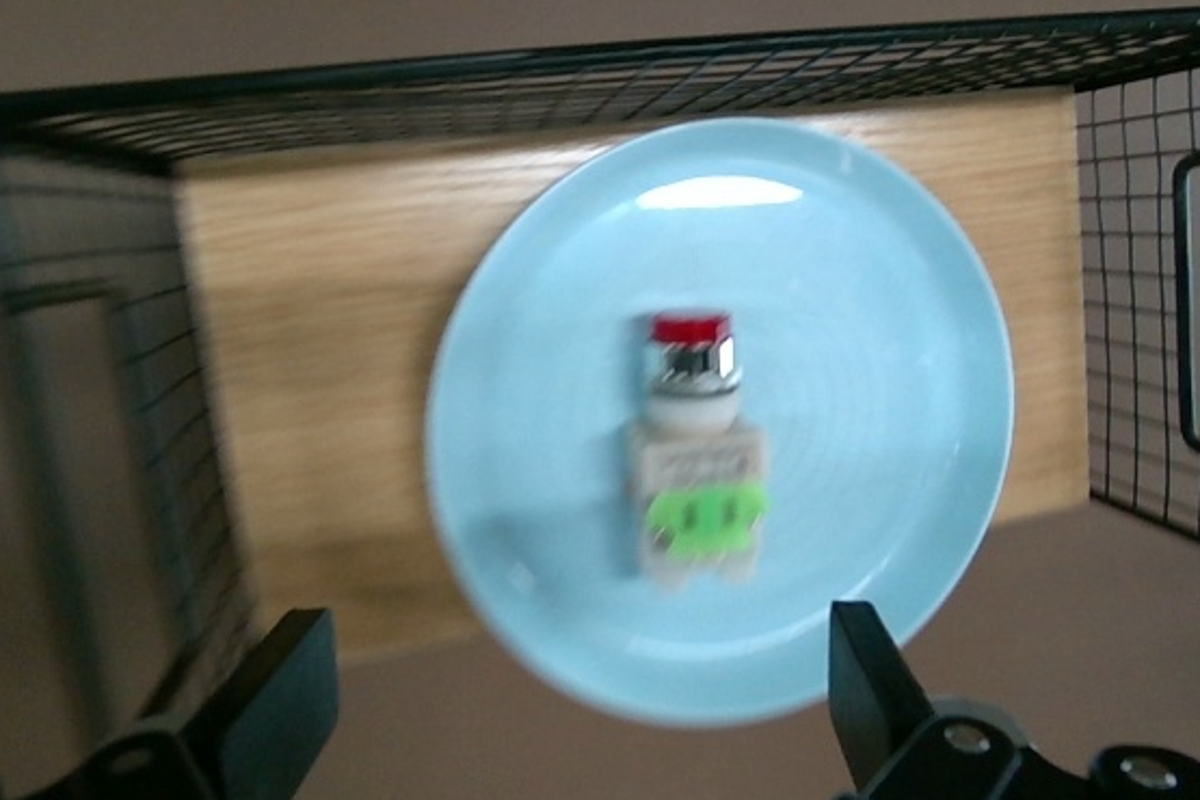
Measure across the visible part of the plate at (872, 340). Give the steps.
Real size ≈ 19.7 cm
Opposite edges: (465, 589), (974, 249)
Size in pixels = sqrt((974 - 465)^2 + (589 - 249)^2) = 612 px
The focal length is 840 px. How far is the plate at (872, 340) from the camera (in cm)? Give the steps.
Depth = focal length * real size / size in pixels = 840 * 19.7 / 612 = 27.0 cm
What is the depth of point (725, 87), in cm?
23.3
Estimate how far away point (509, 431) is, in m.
0.272
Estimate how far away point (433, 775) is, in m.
0.404
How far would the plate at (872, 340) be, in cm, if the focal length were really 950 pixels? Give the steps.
Depth = focal length * real size / size in pixels = 950 * 19.7 / 612 = 30.6 cm
